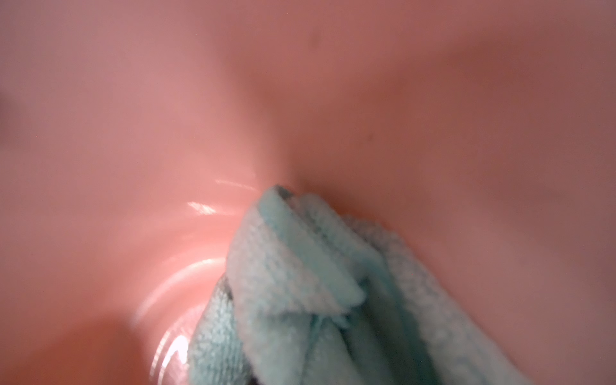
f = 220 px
Along the camera's viewing axis, the spot at (x=158, y=249) is 7.9 cm out.
The real-world distance between the spot at (x=140, y=255) and the spot at (x=170, y=299) is approximately 2.5 cm.
In camera coordinates, the spot at (x=140, y=255) has a depth of 7.9 cm.
In camera coordinates, the spot at (x=170, y=299) has a depth of 9.2 cm.
